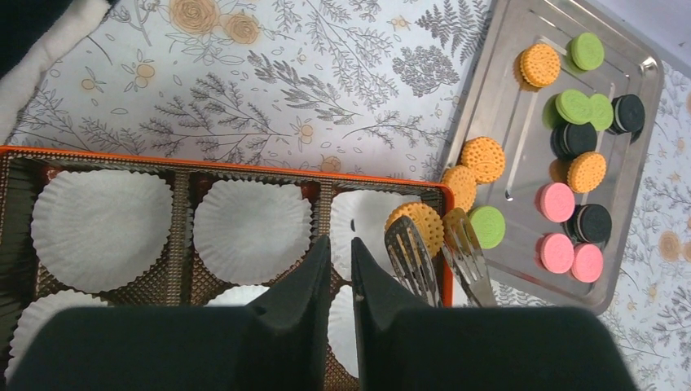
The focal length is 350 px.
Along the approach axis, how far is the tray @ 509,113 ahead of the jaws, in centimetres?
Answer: 24.0 centimetres
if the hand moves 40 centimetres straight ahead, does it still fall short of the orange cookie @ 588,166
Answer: no
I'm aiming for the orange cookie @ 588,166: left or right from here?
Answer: right
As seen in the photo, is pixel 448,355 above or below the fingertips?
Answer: below
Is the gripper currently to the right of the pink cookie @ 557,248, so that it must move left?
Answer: no
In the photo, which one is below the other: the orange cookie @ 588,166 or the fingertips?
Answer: the fingertips
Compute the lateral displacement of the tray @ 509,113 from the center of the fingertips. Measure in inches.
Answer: 7.2 inches right
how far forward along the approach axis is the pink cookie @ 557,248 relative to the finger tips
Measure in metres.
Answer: 0.126 metres
